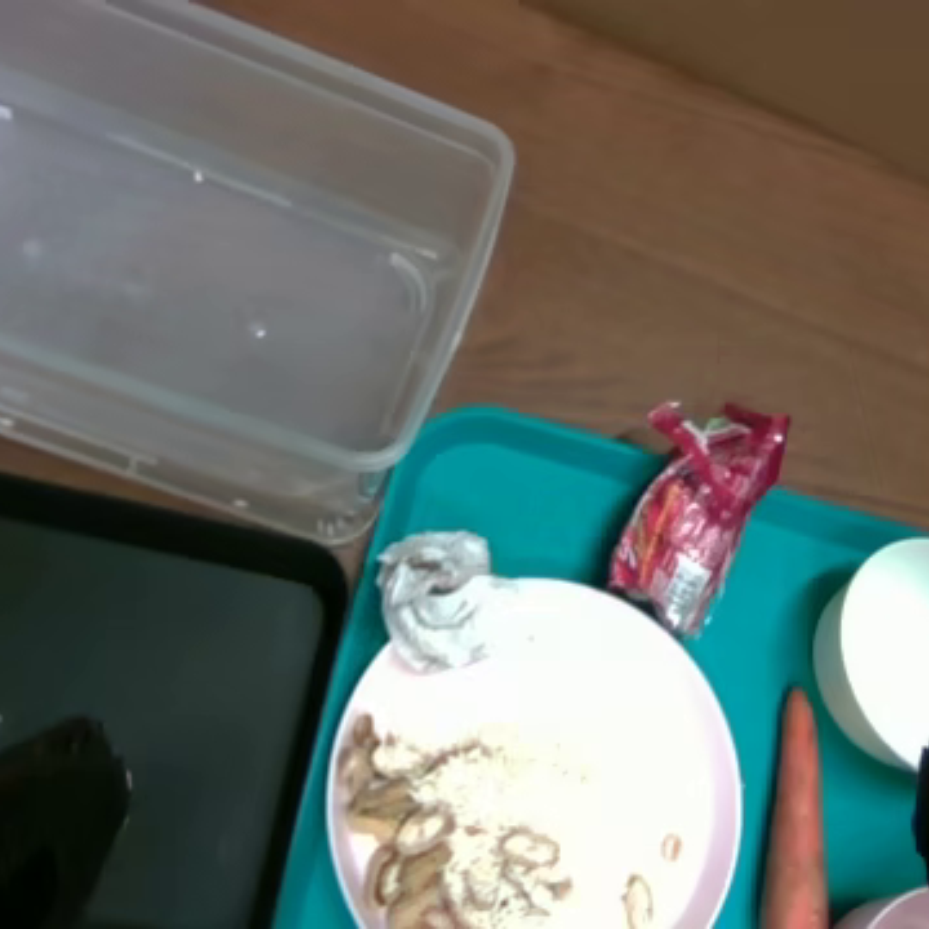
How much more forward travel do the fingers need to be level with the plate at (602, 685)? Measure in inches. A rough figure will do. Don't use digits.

ten inches

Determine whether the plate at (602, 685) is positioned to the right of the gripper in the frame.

yes

